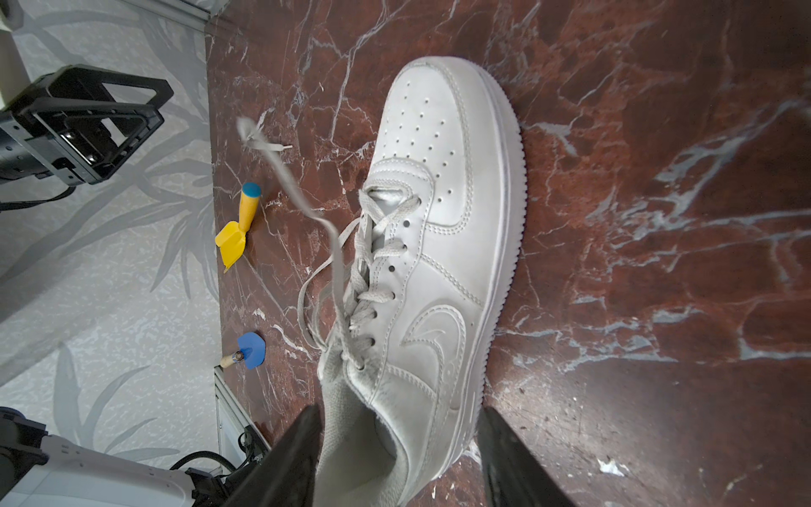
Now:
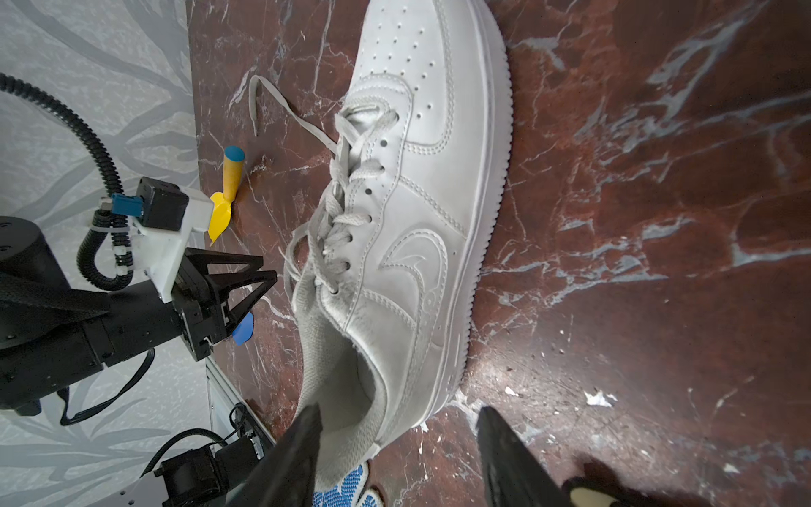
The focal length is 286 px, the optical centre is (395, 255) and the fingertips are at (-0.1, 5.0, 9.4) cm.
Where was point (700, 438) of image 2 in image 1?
out of view
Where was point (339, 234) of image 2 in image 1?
[365, 311]
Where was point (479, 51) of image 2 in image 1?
[496, 140]
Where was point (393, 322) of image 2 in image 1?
[415, 395]
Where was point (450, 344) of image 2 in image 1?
[466, 405]
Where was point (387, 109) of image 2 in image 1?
[411, 195]
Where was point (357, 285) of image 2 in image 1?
[382, 361]
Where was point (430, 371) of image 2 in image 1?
[447, 433]
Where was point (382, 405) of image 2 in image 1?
[404, 473]
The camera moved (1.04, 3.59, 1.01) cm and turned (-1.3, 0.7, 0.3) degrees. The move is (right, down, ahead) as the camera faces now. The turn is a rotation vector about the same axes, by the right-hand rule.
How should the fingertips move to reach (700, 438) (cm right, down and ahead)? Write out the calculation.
In image 1: out of view, so can't triangulate
Depth by eye ≈ 13.5 cm
Right of the camera ≈ 14.4 cm
Down from the camera ≈ 8.1 cm
Offset = (right, down, depth) - fingertips = (14.4, 8.1, 13.5) - (-0.1, 5.0, 9.4) = (14.5, 3.1, 4.1) cm
Would closing now pinch that exact spot? no
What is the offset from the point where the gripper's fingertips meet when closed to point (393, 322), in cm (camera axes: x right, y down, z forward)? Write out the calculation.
In image 1: (415, 395)
Lens distortion: small, but non-square pixels can throw off triangulation
Depth by eye ≈ 14.8 cm
Right of the camera ≈ -0.1 cm
Down from the camera ≈ 3.3 cm
Offset = (right, down, depth) - fingertips = (-0.1, 3.3, 14.8) - (-0.1, 5.0, 9.4) = (0.0, -1.7, 5.4) cm
Would closing now pinch that exact spot? no
